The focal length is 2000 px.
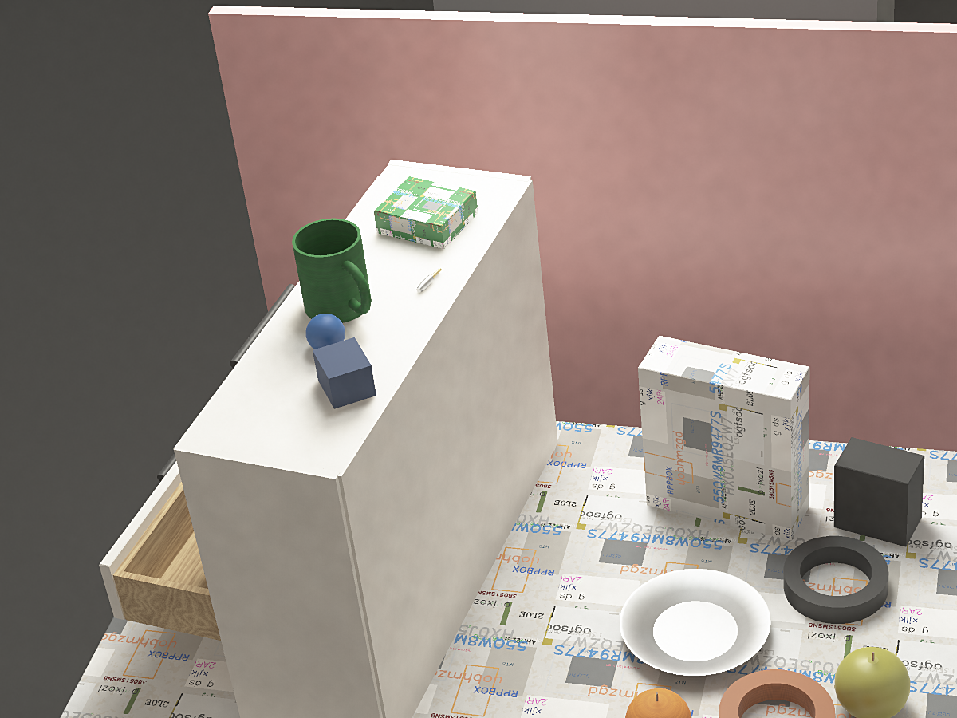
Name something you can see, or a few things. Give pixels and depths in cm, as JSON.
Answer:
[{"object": "plug", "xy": [427, 281], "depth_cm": 201.3}, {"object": "box", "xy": [878, 491], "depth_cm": 215.3}]

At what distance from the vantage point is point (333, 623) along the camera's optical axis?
1917mm

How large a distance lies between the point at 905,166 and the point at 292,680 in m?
0.917

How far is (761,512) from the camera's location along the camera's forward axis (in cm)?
220.2

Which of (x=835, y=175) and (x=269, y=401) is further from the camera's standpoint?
(x=835, y=175)

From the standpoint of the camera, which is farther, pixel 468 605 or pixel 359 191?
pixel 359 191

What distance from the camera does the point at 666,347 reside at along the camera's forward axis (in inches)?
85.82

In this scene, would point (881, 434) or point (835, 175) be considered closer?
point (835, 175)

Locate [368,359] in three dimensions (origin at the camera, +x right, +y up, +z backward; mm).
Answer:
(-106, 0, -1931)

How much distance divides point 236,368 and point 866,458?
2.295 feet

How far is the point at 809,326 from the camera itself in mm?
2466

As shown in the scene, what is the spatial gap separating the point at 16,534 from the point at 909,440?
1.699 m

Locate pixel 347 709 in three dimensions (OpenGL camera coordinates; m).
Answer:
(-0.131, -0.349, -1.991)

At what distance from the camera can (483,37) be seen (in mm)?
2324

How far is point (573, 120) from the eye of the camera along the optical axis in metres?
2.364

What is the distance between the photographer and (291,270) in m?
2.606

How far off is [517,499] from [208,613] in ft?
1.387

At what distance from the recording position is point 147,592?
6.640ft
